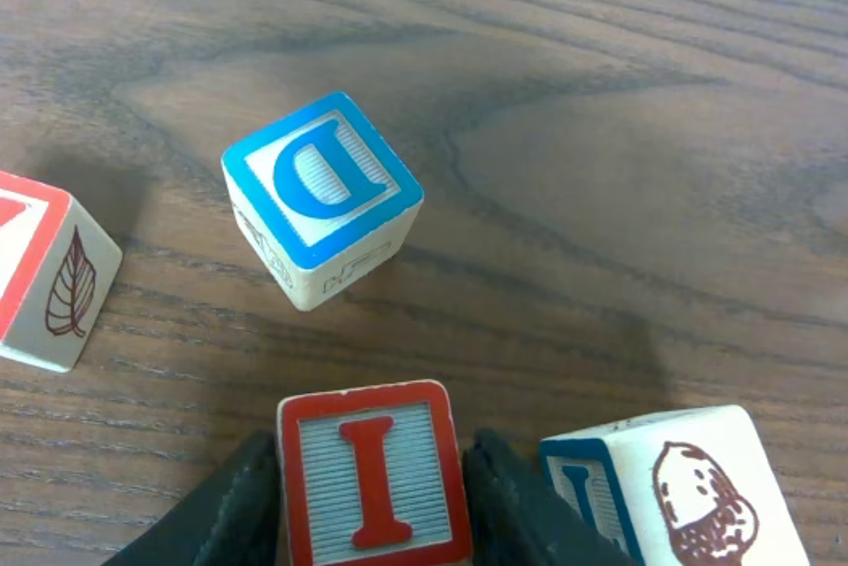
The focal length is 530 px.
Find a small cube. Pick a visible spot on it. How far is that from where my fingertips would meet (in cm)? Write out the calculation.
Where the fingertips would meet: at (363, 461), depth ~ 9.5 cm
Small cube: at (376, 510), depth ~ 8.2 cm
Ahead = object depth - fingertip depth = 8.2 - 9.5 = -1.3 cm
Right of the fingertips ~ 0.2 cm
Down from the fingertips ~ 0.3 cm
Straight-line distance = sqrt(ahead**2 + right**2 + down**2) = sqrt((-1.3)**2 + 0.2**2 + 0.3**2) = 1.3 cm
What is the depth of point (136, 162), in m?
0.127
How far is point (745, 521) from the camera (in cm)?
8.8
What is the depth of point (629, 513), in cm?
8.7
